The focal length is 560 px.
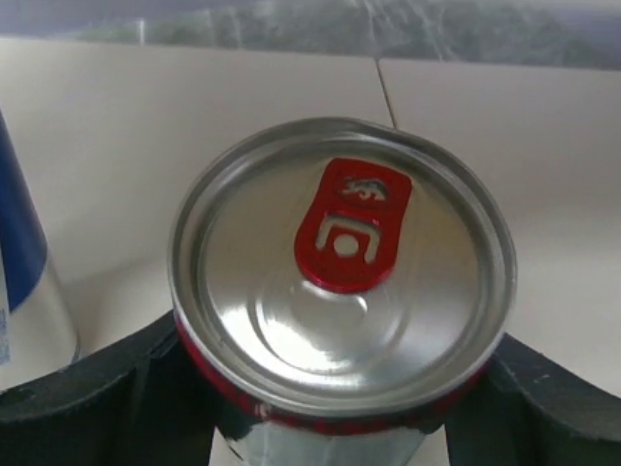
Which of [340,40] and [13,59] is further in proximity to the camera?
[340,40]

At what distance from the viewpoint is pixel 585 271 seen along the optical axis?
26.7 centimetres

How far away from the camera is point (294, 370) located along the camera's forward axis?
0.078 meters

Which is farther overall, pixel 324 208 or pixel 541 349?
pixel 541 349

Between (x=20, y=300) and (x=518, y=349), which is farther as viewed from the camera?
(x=20, y=300)

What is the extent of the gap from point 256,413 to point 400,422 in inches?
0.82

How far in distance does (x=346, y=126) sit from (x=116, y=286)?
0.166 m

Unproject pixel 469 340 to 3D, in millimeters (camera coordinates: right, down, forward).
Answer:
(23, 16, 80)

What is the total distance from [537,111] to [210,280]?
12.20 inches

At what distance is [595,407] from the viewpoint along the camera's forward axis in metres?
0.070

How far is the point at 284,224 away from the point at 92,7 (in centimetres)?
33.6

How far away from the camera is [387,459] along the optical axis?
3.84 inches

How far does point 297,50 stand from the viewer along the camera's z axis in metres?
0.385

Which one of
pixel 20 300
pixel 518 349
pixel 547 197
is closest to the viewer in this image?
pixel 518 349

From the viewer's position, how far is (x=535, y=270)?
0.263m

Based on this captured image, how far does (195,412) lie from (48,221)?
167 millimetres

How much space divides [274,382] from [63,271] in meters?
0.183

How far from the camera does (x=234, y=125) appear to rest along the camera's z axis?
0.984ft

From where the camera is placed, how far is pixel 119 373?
0.090m

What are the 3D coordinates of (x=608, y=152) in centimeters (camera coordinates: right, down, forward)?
(18.0, -4.9, 32.4)

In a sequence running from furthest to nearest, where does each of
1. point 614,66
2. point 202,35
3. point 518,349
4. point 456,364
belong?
point 614,66
point 202,35
point 518,349
point 456,364

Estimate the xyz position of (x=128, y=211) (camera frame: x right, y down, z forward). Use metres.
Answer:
(-0.081, -0.010, 0.258)

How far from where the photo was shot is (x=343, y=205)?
88mm
